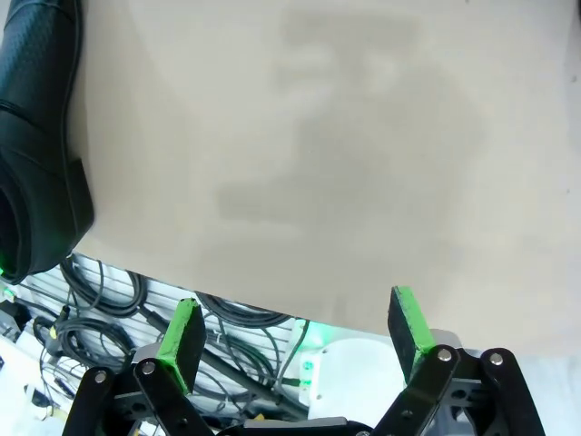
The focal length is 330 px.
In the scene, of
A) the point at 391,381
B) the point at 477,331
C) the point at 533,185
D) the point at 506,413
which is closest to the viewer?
the point at 506,413

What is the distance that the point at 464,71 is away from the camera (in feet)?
0.558

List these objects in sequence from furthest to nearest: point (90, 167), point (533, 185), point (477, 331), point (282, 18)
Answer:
point (477, 331) > point (90, 167) > point (533, 185) > point (282, 18)

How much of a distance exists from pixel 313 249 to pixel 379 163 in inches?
3.24

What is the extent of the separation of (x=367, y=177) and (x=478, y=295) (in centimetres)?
15.0

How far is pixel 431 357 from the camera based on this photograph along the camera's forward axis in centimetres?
8.7

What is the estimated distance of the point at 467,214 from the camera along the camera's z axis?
217 millimetres

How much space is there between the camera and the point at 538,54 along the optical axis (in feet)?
0.498

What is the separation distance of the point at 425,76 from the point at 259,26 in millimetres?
106

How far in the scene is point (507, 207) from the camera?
0.209 metres

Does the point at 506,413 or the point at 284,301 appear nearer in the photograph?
the point at 506,413

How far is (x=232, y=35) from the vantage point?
0.180 m

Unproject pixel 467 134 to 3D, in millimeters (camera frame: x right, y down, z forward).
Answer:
(117, -60, 190)

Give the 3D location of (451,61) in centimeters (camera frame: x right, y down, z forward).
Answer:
(9.9, -10.1, 16.9)

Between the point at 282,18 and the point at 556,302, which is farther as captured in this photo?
the point at 556,302

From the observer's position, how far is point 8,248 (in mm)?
178

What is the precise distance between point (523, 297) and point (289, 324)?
0.339 meters

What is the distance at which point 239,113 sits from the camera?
205 mm

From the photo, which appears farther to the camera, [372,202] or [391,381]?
[391,381]

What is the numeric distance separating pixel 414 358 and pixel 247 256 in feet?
0.599

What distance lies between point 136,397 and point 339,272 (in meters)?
0.194

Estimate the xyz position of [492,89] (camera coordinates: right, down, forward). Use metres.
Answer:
(0.130, -0.088, 0.172)

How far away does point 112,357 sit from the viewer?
629mm
